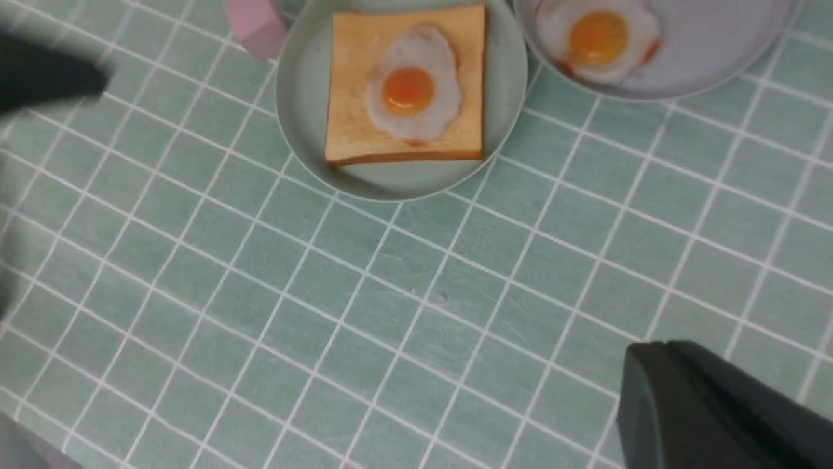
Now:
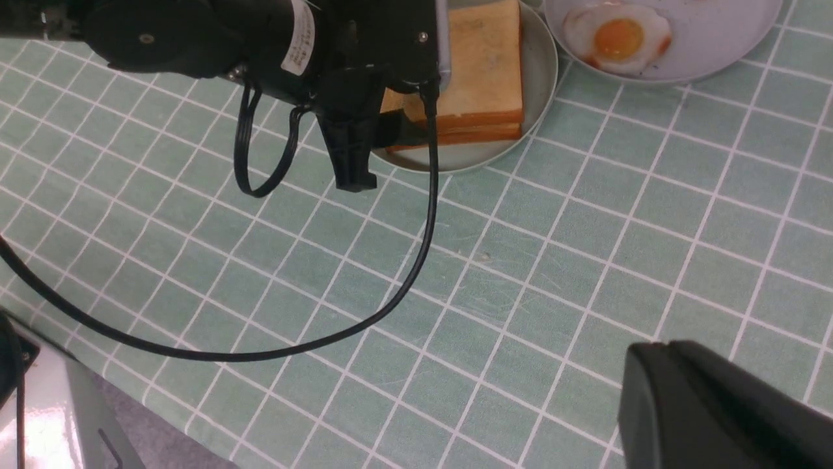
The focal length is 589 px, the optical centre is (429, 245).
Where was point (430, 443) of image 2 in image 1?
out of view
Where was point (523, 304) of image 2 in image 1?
[482, 354]
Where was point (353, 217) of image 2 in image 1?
[292, 244]
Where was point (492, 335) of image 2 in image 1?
[448, 387]
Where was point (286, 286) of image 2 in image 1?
[217, 325]
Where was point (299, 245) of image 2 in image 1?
[230, 276]
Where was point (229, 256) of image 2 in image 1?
[151, 287]
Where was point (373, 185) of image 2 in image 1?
moved
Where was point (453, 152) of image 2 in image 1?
[405, 171]
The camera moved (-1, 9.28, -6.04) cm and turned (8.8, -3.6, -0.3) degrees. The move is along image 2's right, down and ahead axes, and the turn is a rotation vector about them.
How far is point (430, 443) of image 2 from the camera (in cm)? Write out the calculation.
In image 1: out of view, so can't triangulate
Depth by eye ≈ 43.1 cm
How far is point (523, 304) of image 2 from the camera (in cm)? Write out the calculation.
In image 1: (482, 354)
Lens distortion: small
With the camera's turn undone = (482, 354) rotated by (-8.8, 3.6, 0.3) degrees = (522, 453)
Shift in y = 453 - 304 = 149 px
Pixels from centre = 453 - 245 = 208 px
Depth = (focal length × move down - pixels from centre × move ahead) / shift = (589 × 9.28 - 208 × (-6.04)) / 149 = (5465.92 - (-1256.32)) / 149 = 6722.24 / 149 = 45.1 cm
